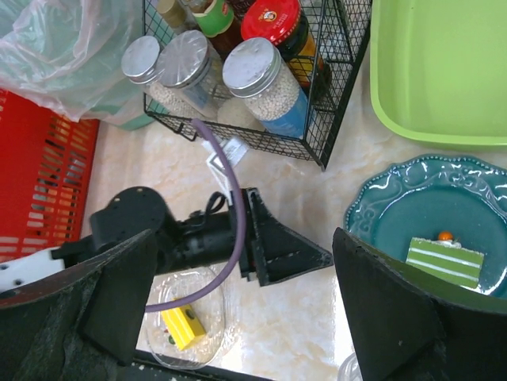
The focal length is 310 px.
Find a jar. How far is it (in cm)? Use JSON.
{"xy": [257, 75], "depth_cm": 27.9}
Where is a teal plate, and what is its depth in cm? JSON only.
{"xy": [425, 196], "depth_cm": 35.6}
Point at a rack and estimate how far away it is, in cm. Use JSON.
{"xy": [338, 21], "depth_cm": 33.7}
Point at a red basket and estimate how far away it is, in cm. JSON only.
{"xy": [46, 150], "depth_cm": 56.1}
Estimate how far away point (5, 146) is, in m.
0.495
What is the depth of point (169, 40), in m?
0.456
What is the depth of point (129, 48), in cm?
37.8
